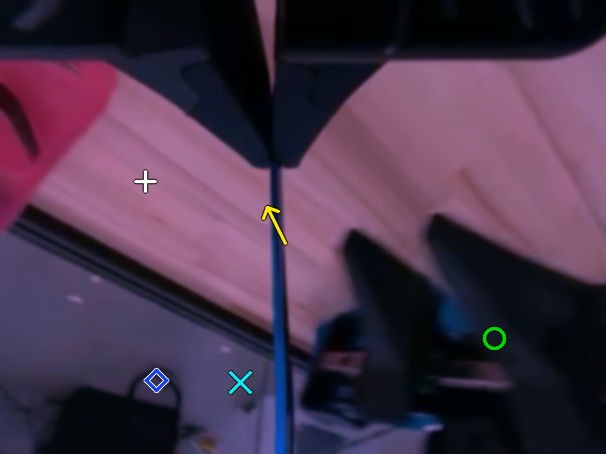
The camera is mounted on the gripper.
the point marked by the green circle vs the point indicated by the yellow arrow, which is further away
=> the point indicated by the yellow arrow
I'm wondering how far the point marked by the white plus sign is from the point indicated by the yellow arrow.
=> about 11.3 centimeters
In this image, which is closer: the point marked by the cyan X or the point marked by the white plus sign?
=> the point marked by the white plus sign
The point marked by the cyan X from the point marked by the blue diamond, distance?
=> about 43.3 centimeters
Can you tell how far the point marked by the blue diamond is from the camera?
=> about 223.2 centimeters
